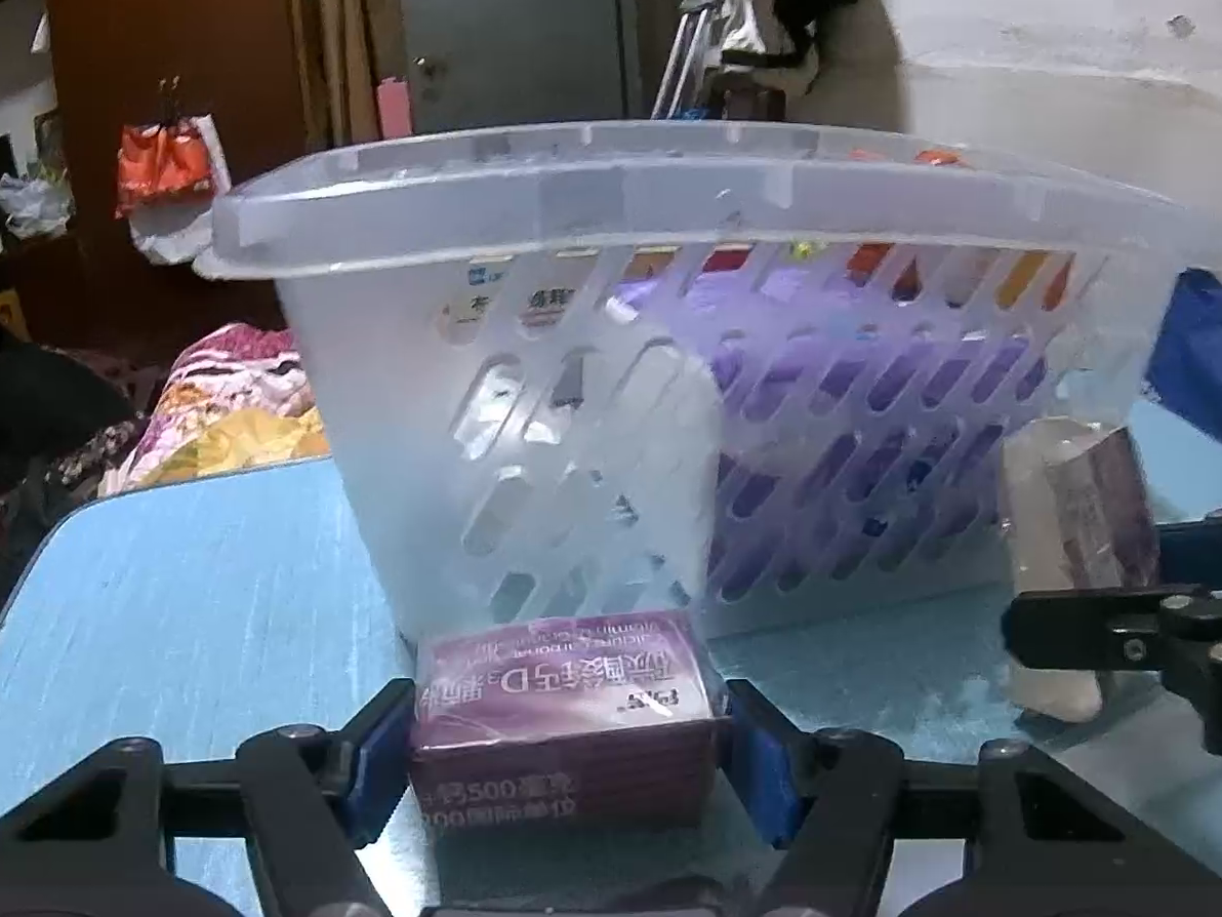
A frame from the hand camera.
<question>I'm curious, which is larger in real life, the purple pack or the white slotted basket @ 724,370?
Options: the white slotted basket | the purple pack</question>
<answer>the white slotted basket</answer>
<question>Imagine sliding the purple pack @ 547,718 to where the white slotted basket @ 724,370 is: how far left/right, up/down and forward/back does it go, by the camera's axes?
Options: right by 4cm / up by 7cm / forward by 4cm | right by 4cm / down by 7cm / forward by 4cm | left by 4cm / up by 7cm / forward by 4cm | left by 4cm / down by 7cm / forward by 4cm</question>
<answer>right by 4cm / up by 7cm / forward by 4cm</answer>
